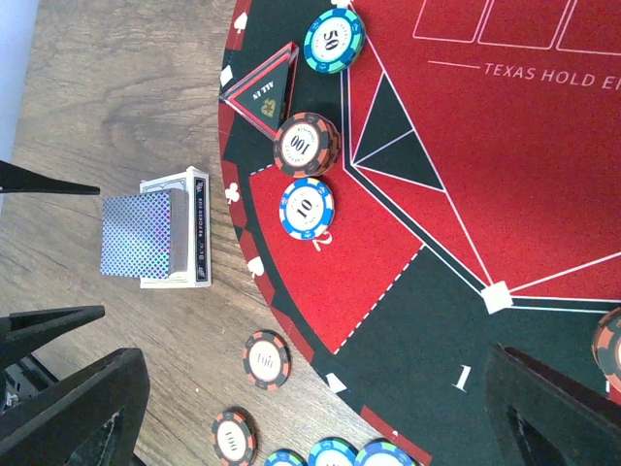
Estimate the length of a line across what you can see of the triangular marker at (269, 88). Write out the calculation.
True span ≈ 5.8 cm
Edge pixels: (245, 119), (298, 54)
Span in pixels = √((298 - 245)² + (119 - 54)²) = 84 px
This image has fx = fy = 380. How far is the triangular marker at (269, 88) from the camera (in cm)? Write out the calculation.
Distance = focal length × true span / span in pixels = 380 × 5.8 / 84 = 26.2 cm
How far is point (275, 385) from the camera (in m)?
0.256
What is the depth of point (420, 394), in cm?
20.6
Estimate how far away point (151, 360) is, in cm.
33.0
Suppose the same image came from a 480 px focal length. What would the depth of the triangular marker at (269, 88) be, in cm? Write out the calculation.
Distance = focal length × true span / span in pixels = 480 × 5.8 / 84 = 33.1 cm
